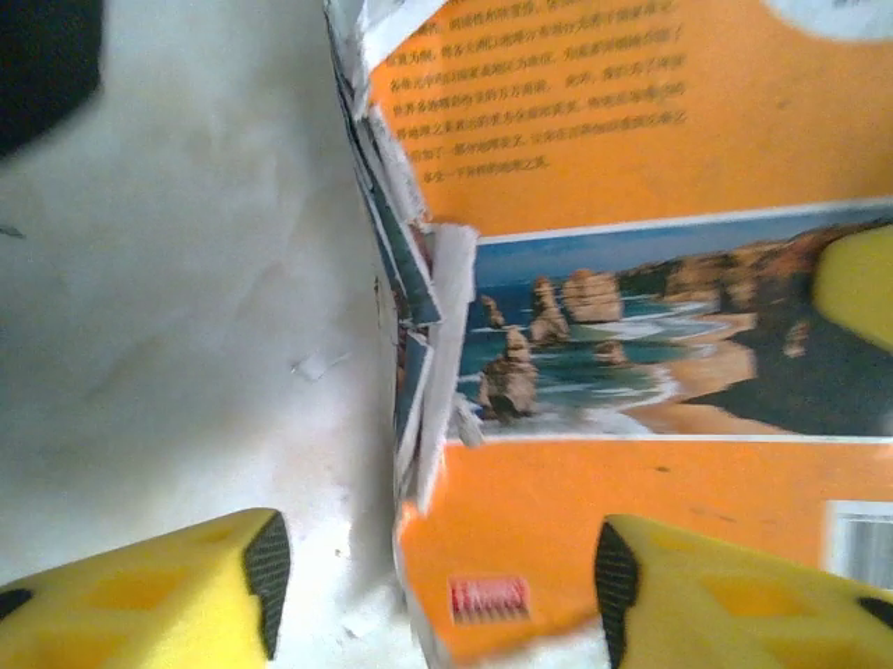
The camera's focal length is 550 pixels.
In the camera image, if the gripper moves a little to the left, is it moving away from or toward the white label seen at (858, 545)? Away from.
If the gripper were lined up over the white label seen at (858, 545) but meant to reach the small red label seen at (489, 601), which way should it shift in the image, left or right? Left.
